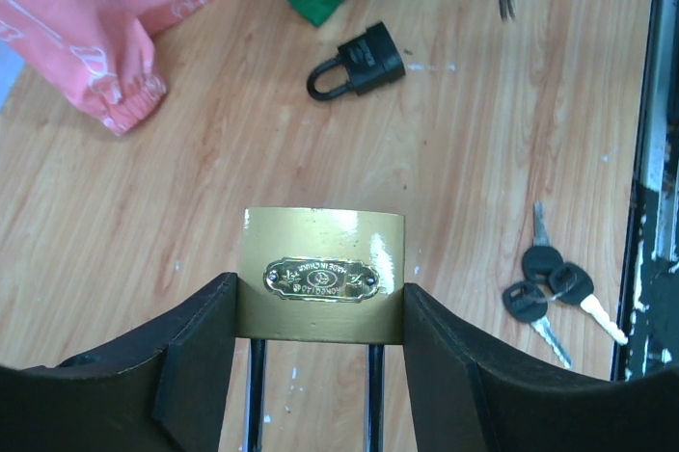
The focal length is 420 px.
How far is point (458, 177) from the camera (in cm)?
33.9
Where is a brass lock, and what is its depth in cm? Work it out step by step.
Location: (322, 254)
Opposite edges: (238, 271), (403, 279)
Size in pixels = sqrt((403 - 238)**2 + (279 - 271)**2) = 165 px
True size ~ 5.5 cm
Distance = focal length * true size / size in pixels = 420 * 5.5 / 165 = 14.0 cm
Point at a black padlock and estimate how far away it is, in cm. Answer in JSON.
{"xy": [367, 57], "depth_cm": 36.9}
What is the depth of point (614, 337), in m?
0.274
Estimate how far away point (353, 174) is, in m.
0.367
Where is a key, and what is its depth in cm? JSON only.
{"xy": [569, 281], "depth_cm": 28.1}
